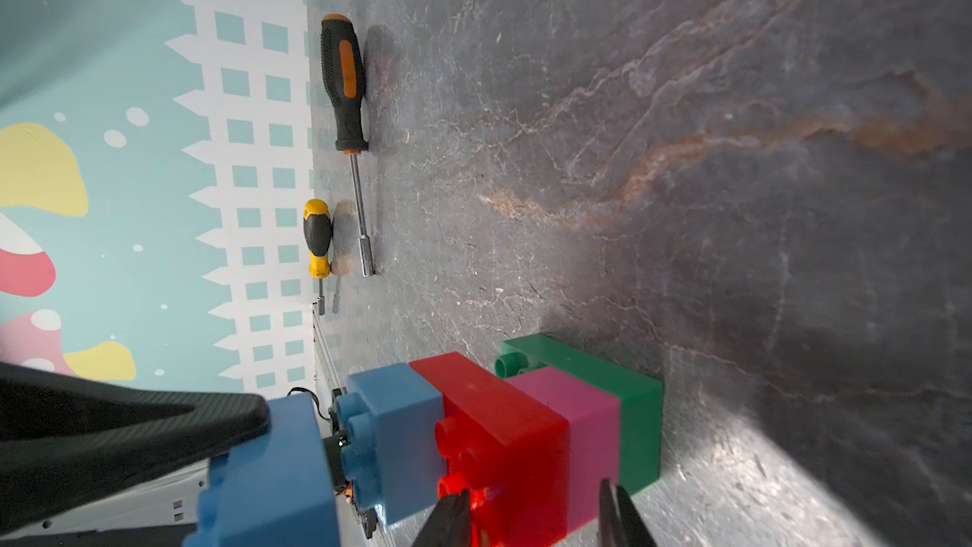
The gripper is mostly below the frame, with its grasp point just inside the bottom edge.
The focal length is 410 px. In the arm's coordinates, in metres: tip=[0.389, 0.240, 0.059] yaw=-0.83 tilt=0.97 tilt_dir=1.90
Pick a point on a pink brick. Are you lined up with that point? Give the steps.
Pink brick: pixel (590, 407)
Spot straight below the gripper: (674, 465)
Gap right in the picture ≈ -0.007 m
Gap up in the picture ≈ 0.021 m
Picture right, in the arm's axes = (cos(yaw), sin(yaw)) = (cos(-0.83), sin(-0.83)) = (0.675, -0.738)
Picture up, in the arm's axes = (-sin(yaw), cos(yaw)) = (0.738, 0.675)
Move = gap right * picture right + gap up * picture up = -0.007 * (0.675, -0.738) + 0.021 * (0.738, 0.675) = (0.011, 0.019) m
Target = tip + move = (0.389, 0.240) + (0.011, 0.019) = (0.400, 0.259) m
Distance to move = sqrt(0.011^2 + 0.019^2) = 0.022 m
Lined up (within 0.02 m)? 0.022 >= 0.02, so no
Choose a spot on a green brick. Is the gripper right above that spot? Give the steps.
Green brick: pixel (533, 352)
Spot straight below the gripper: (674, 465)
Gap right in the picture ≈ -0.052 m
Gap up in the picture ≈ 0.025 m
Picture right, in the arm's axes = (cos(yaw), sin(yaw)) = (cos(-0.83), sin(-0.83)) = (0.675, -0.738)
Picture up, in the arm's axes = (-sin(yaw), cos(yaw)) = (0.738, 0.675)
Move = gap right * picture right + gap up * picture up = -0.052 * (0.675, -0.738) + 0.025 * (0.738, 0.675) = (-0.017, 0.055) m
Target = tip + move = (0.389, 0.240) + (-0.017, 0.055) = (0.372, 0.295) m
Distance to move = sqrt((-0.017)^2 + 0.055^2) = 0.058 m
Lined up (within 0.02 m)? 0.058 >= 0.02, so no
